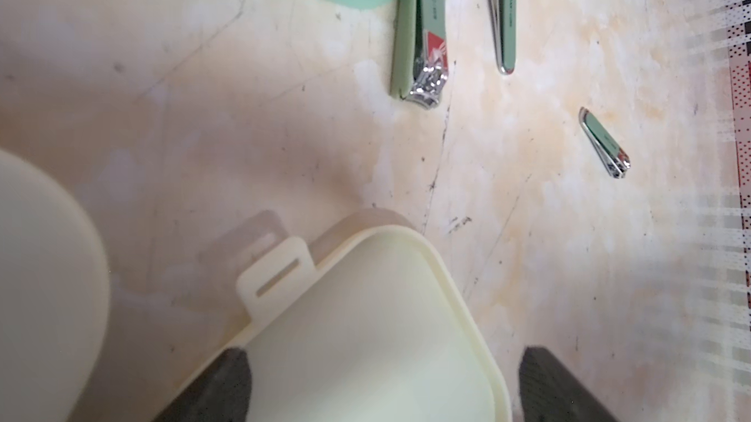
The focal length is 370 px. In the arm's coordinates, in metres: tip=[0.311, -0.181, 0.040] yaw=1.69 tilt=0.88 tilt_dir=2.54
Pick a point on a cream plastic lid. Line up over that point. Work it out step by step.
Cream plastic lid: at (363, 283)
Going straight down, the gripper lands at: (336, 346)
Offset right in the picture ≈ 0.009 m
Offset up in the picture ≈ 0.016 m
Picture right, in the arm's axes = (cos(yaw), sin(yaw)) = (cos(1.69), sin(1.69)) = (-0.119, 0.993)
Picture up, in the arm's axes = (-sin(yaw), cos(yaw)) = (-0.993, -0.119)
Move = offset right × picture right + offset up × picture up = 0.009 × (-0.119, 0.993) + 0.016 × (-0.993, -0.119) = (-0.017, 0.007) m
New position = tip + move = (0.311, -0.181) + (-0.017, 0.007) = (0.294, -0.174) m
Length of the move = √((-0.017)² + 0.007²) = 0.018 m
Lined up before the move (within 0.02 m)? 0.018 < 0.02, so yes
